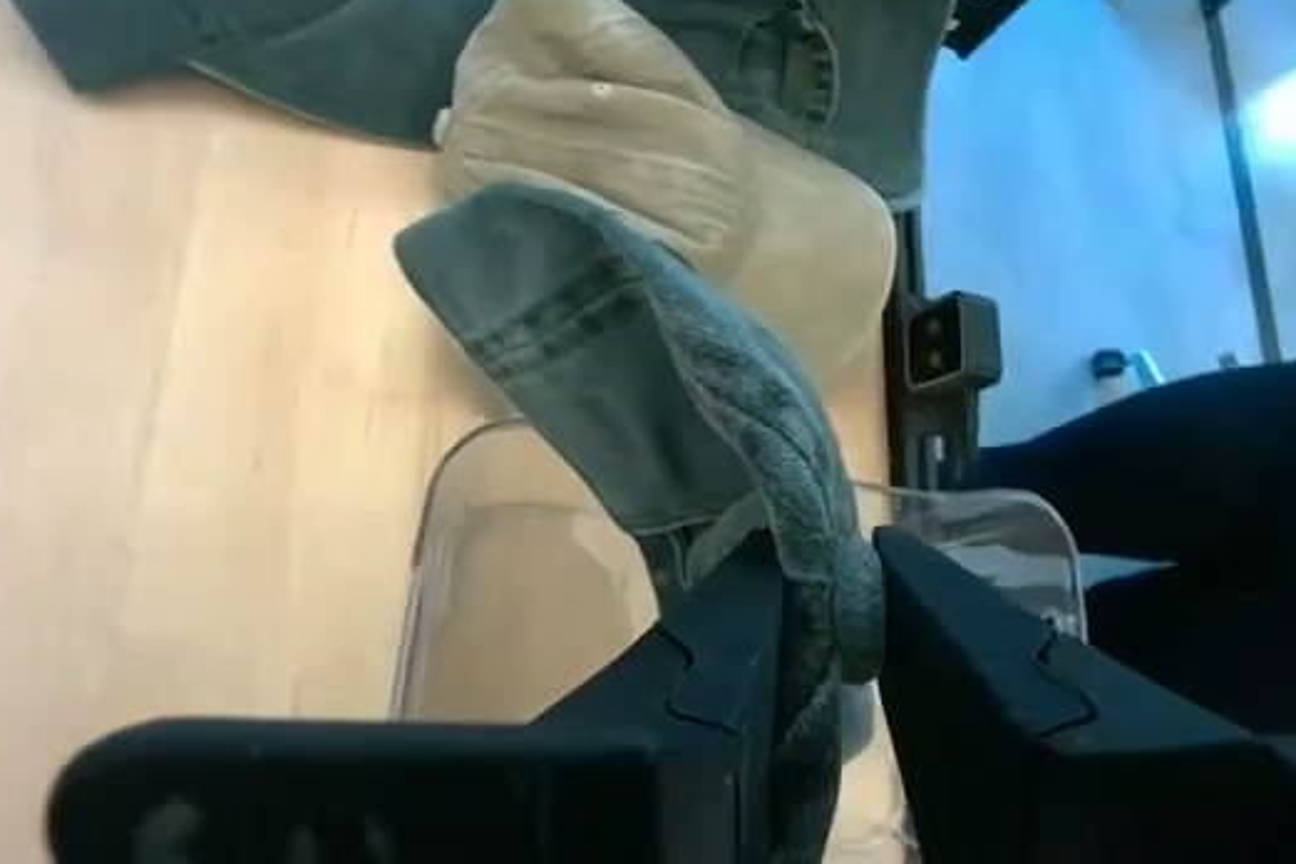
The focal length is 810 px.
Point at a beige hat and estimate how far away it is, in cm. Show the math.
Location: (587, 115)
Opposite edges: (459, 57), (889, 275)
Apparent size = sqrt((889 - 459)**2 + (275 - 57)**2) = 482 px
Real size ~ 22.0 cm
Distance = focal length * real size / apparent size = 810 * 22.0 / 482 = 37.0 cm
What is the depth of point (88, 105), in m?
0.32
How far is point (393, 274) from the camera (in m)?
0.35
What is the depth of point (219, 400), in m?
0.32
